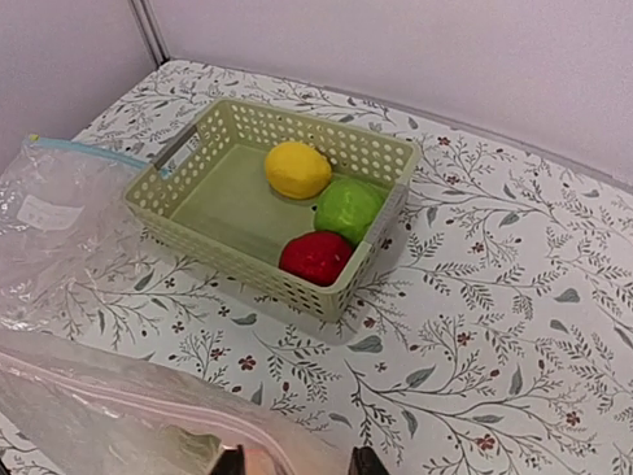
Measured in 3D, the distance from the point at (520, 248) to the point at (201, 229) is 38.5cm.
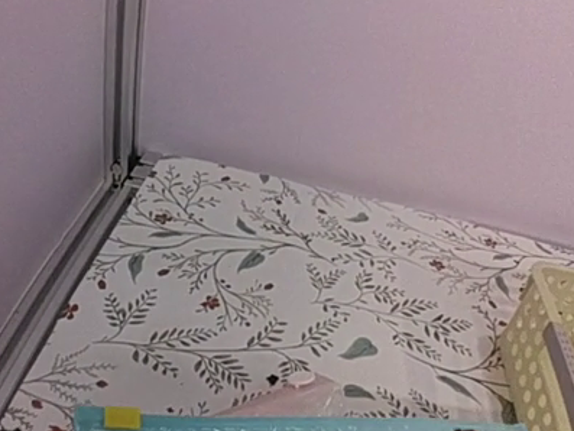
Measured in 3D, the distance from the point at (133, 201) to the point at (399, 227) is 26.6cm.
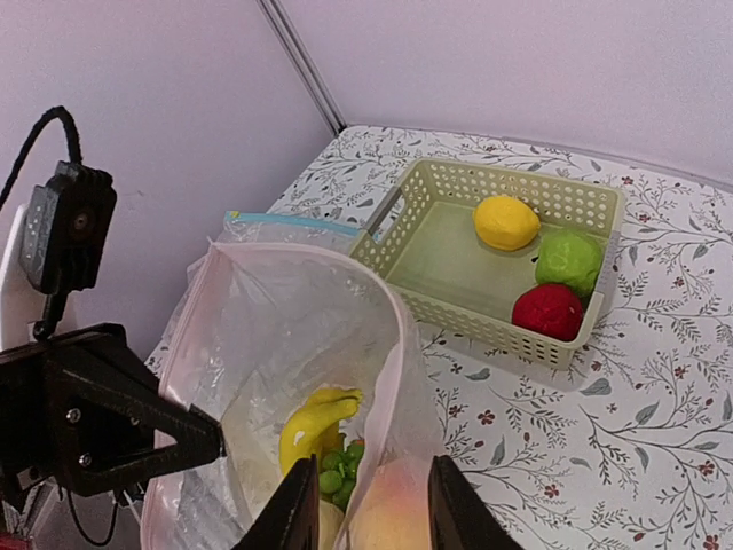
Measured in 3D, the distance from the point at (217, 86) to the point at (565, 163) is 63.3cm.
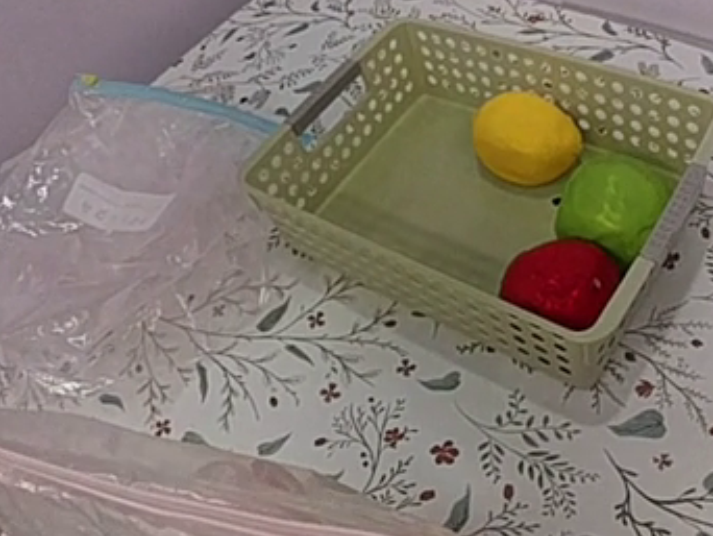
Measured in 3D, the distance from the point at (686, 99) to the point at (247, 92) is 45.1cm.
